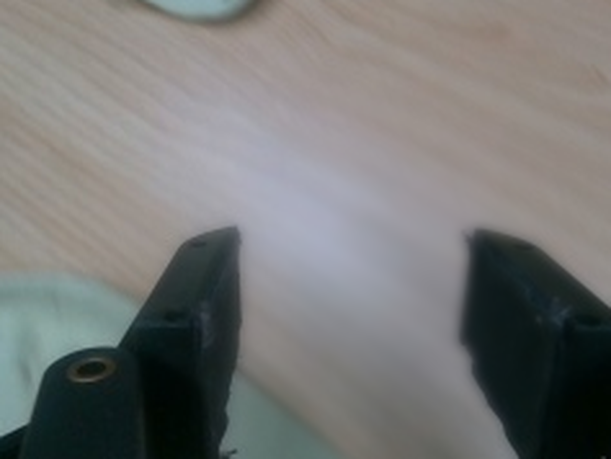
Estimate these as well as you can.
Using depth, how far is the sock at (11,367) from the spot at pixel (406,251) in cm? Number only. 12
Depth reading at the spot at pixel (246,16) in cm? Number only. 23
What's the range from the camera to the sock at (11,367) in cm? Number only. 16
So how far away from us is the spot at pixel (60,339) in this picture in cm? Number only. 17
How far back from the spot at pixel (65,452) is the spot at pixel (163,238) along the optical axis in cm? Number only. 13
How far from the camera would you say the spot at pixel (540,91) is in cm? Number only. 21
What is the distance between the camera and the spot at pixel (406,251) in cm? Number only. 18
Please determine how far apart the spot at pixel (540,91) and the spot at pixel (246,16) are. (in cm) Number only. 12
